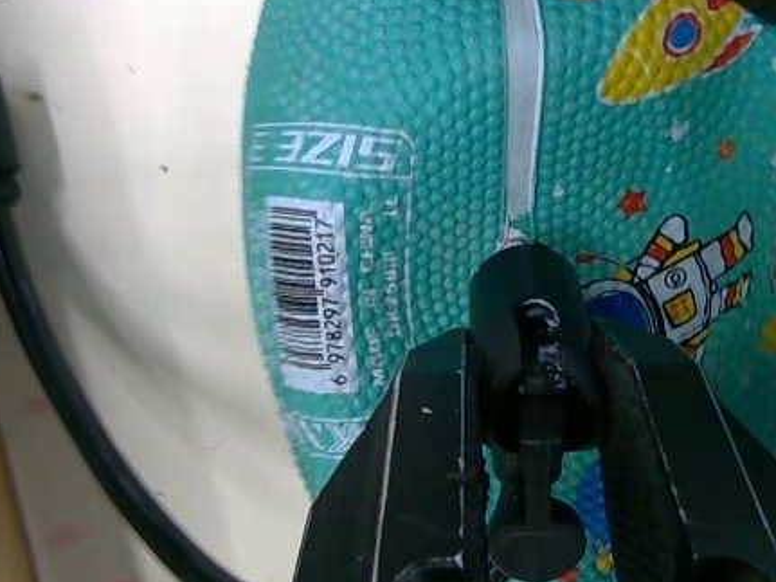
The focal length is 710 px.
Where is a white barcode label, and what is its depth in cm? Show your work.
Position in the image: (306, 227)
Endpoints: (302, 201), (319, 391)
Apparent size = √((319 - 302)² + (391 - 201)²) = 191 px
Real size ≈ 3.2 cm
Distance from the camera = focal length × real size / apparent size = 710 × 3.2 / 191 = 11.9 cm
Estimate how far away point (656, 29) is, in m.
0.108
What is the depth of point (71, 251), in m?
0.186
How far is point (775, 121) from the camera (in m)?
0.108
